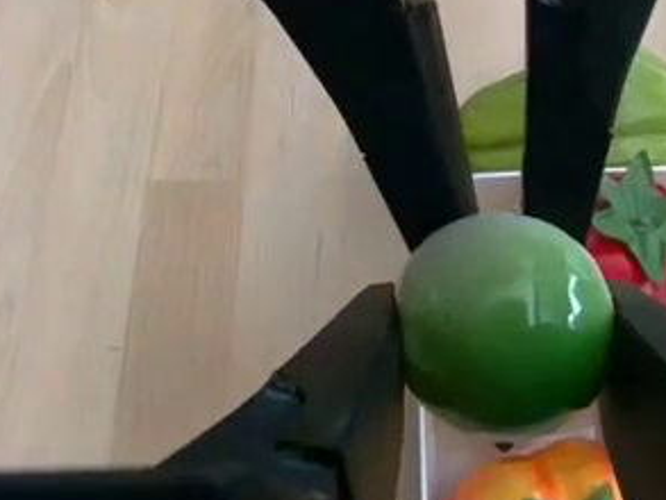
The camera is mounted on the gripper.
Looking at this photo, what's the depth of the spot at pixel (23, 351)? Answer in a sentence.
As far as I can tell, the spot at pixel (23, 351) is 33.3cm from the camera.
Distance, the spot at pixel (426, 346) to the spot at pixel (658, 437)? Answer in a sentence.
The distance separating the spot at pixel (426, 346) and the spot at pixel (658, 437) is roughly 2.9cm.
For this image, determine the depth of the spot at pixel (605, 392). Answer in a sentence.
Looking through the camera, the spot at pixel (605, 392) is about 9.4cm away.
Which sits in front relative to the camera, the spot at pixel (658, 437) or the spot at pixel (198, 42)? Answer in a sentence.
Of the spot at pixel (658, 437) and the spot at pixel (198, 42), the one in front from the camera's view is the spot at pixel (658, 437).
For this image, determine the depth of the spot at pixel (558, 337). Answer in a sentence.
Looking through the camera, the spot at pixel (558, 337) is about 8.7cm away.
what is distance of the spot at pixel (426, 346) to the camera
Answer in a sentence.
As far as I can tell, the spot at pixel (426, 346) is 9.3cm from the camera.
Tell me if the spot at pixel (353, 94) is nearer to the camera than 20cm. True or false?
true
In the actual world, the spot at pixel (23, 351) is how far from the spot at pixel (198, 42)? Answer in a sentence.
As the crow flies, the spot at pixel (23, 351) to the spot at pixel (198, 42) is 16.8cm.
